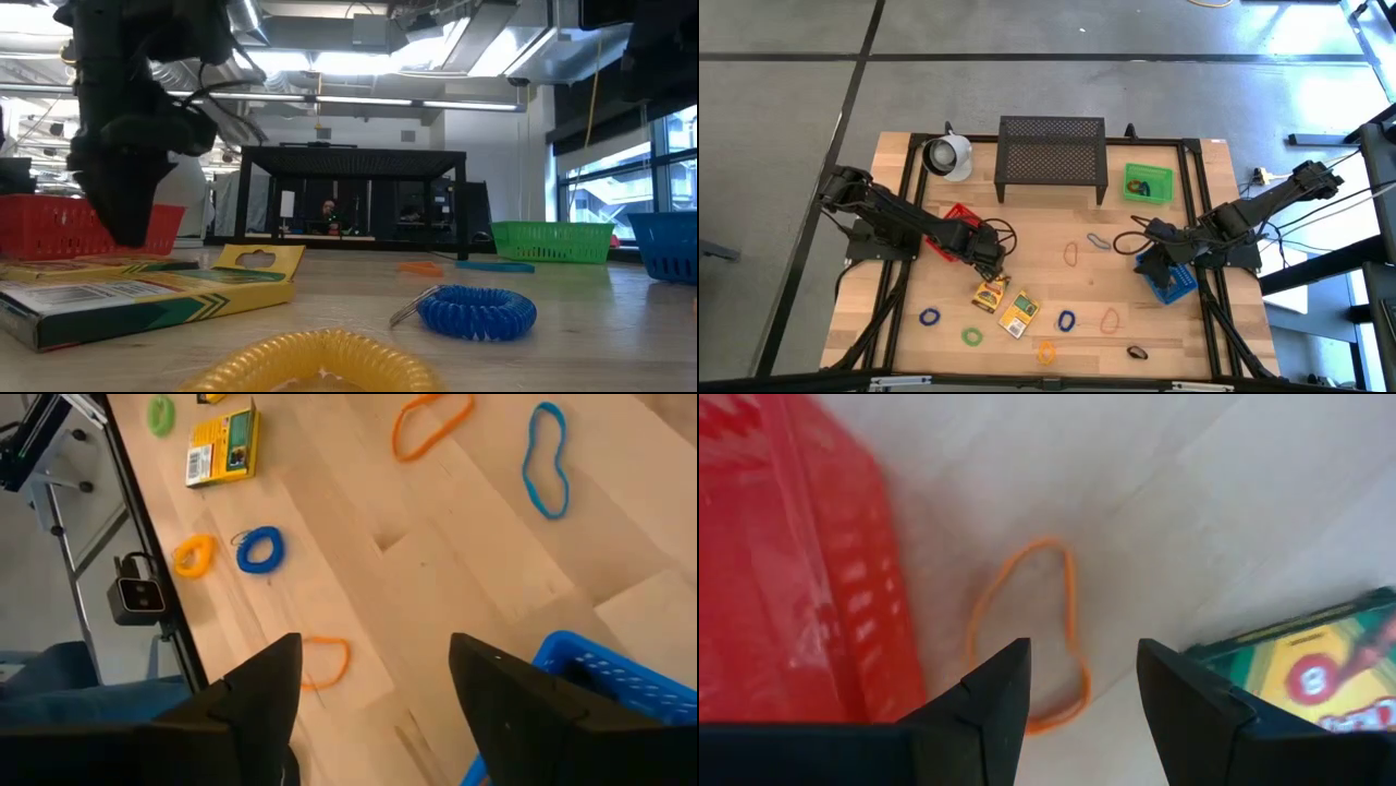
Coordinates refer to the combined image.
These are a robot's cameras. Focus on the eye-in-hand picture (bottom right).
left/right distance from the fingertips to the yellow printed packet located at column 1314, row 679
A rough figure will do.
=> right: 0.08 metres
